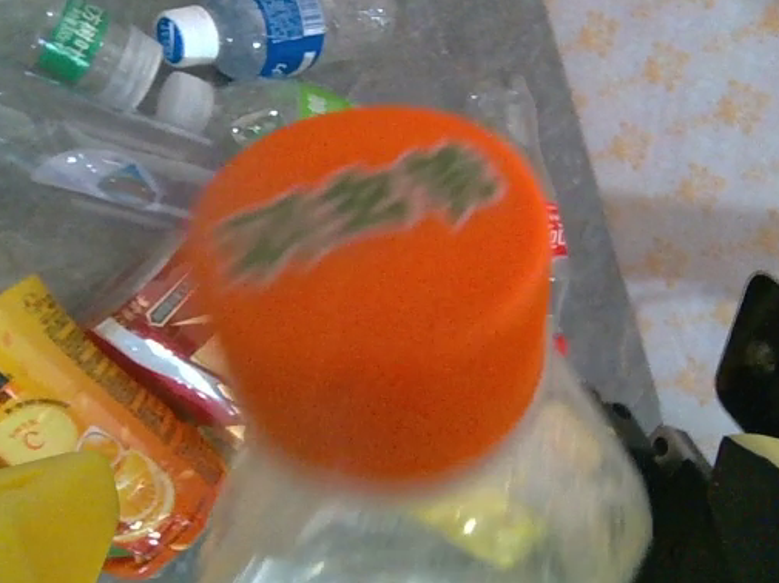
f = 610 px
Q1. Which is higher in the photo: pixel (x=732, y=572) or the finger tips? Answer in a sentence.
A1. In the photo, the finger tips appear higher than pixel (x=732, y=572).

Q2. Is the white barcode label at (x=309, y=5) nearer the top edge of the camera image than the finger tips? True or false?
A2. True.

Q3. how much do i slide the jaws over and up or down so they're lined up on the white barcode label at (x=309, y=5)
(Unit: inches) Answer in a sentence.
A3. The planar move that aligns the end effector with the white barcode label at (x=309, y=5) is 2.4 inches to the left and 1.7 inches up.

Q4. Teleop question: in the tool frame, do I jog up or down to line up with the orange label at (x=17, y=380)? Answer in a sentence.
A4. In the gripper's own frame, the vertical direction toward the orange label at (x=17, y=380) is down.

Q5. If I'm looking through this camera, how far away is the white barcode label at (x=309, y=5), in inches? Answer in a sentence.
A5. The camera sees the white barcode label at (x=309, y=5) at a depth of 14.1 inches.

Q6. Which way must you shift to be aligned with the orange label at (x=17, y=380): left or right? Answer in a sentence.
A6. With the gripper as reference, the orange label at (x=17, y=380) sits to the left.

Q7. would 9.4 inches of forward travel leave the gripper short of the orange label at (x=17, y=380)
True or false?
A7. false

